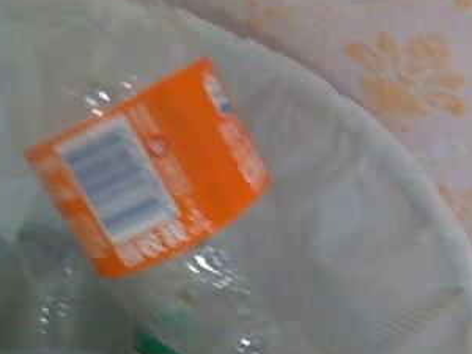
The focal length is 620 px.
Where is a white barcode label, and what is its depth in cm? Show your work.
Location: (112, 169)
Opposite edges: (90, 130), (145, 230)
Size in pixels = sqrt((145 - 90)^2 + (230 - 130)^2) = 114 px
Actual size ≈ 3.5 cm
Depth = focal length * actual size / size in pixels = 620 * 3.5 / 114 = 19.0 cm
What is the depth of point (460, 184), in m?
0.32
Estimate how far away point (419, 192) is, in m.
0.24
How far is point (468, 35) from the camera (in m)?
0.26
